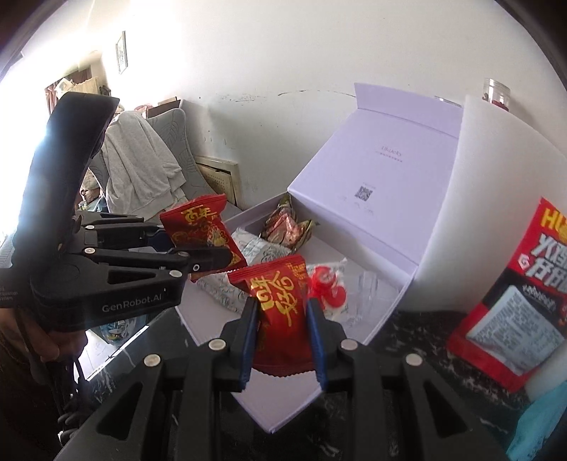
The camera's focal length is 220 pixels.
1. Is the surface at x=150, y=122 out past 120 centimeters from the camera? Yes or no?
no
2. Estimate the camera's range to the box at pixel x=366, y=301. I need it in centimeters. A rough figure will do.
roughly 23 centimeters
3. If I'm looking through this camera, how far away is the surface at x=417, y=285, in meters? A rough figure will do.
roughly 0.20 meters
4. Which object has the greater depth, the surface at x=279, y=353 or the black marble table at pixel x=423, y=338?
the black marble table at pixel x=423, y=338
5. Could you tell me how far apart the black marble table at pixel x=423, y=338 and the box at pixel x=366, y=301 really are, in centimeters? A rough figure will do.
roughly 9 centimeters
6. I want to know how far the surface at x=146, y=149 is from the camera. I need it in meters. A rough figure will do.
roughly 0.62 meters
